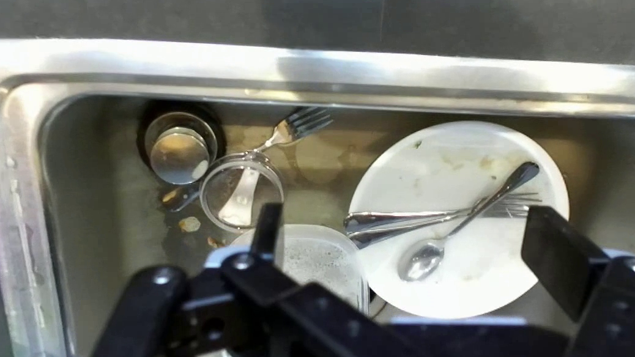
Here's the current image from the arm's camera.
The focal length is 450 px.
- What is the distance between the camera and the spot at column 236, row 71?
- about 12 inches
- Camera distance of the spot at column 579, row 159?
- about 17 inches
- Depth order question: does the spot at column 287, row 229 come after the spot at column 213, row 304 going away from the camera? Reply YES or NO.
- YES
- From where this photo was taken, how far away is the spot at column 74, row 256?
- about 15 inches
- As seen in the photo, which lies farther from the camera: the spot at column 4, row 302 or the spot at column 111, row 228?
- the spot at column 111, row 228
